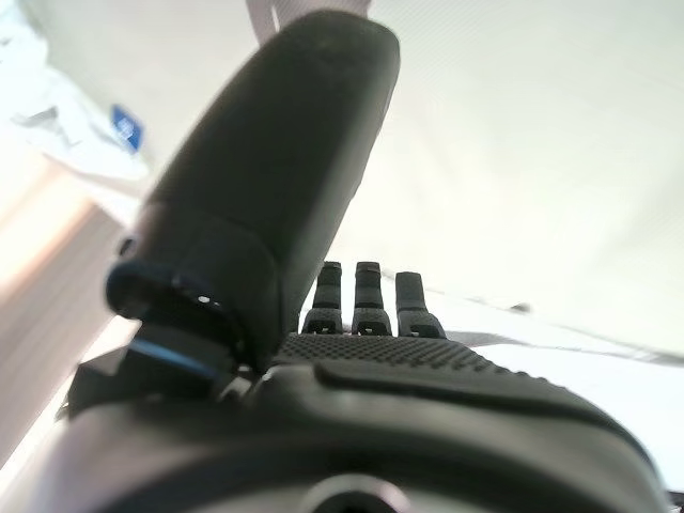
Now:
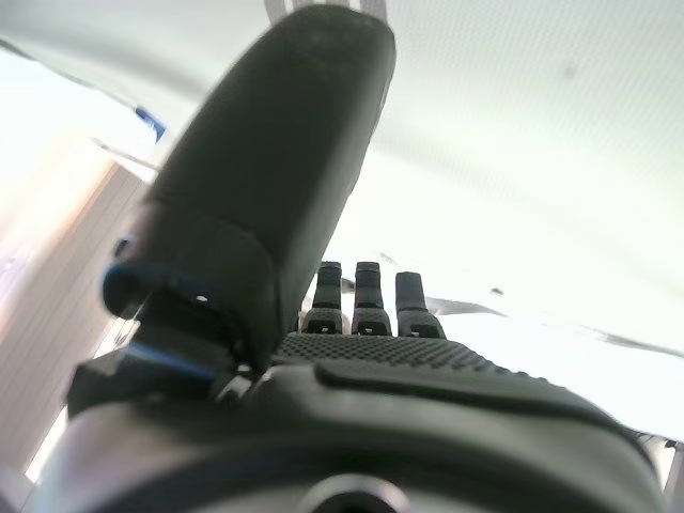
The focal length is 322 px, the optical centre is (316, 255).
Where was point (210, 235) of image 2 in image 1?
on the gripper
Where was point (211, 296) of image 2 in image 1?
on the gripper
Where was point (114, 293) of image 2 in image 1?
on the gripper
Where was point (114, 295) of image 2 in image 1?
on the gripper
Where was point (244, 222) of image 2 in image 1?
on the gripper
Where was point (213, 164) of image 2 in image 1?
on the gripper
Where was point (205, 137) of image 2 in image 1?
on the gripper
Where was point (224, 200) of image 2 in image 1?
on the gripper
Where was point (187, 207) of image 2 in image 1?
on the gripper
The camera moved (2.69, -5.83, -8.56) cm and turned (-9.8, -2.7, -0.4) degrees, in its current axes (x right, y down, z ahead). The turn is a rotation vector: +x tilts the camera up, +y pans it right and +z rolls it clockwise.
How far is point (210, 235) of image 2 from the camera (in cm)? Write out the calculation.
Same point in image 1: it moves with the camera, so can't triangulate
Depth ~ 5.1 cm
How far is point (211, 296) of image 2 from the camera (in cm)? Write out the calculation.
Same point in image 1: it moves with the camera, so can't triangulate
Depth ~ 4.9 cm
